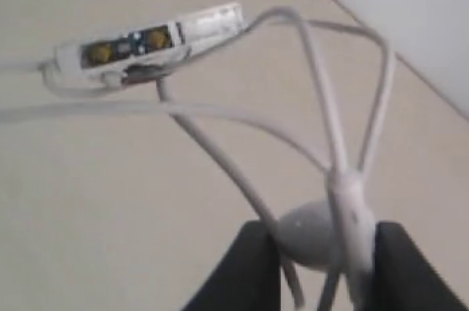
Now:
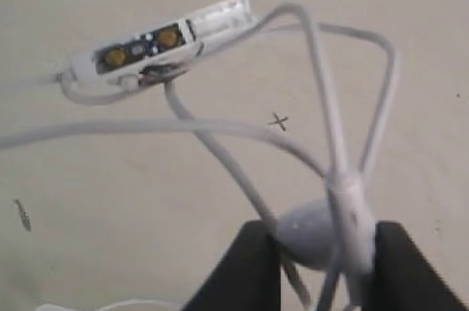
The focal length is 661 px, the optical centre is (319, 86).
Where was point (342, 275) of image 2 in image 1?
on the gripper
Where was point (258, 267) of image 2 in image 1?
on the gripper
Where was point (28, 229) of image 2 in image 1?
out of view
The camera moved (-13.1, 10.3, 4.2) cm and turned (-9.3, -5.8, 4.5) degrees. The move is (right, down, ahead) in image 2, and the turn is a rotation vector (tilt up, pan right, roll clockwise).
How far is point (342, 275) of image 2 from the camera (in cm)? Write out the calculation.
Match in image 1: it moves with the camera, so can't triangulate
Depth by eye ≈ 9.9 cm
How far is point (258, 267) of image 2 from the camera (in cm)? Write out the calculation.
Match in image 1: it moves with the camera, so can't triangulate
Depth by eye ≈ 9.4 cm
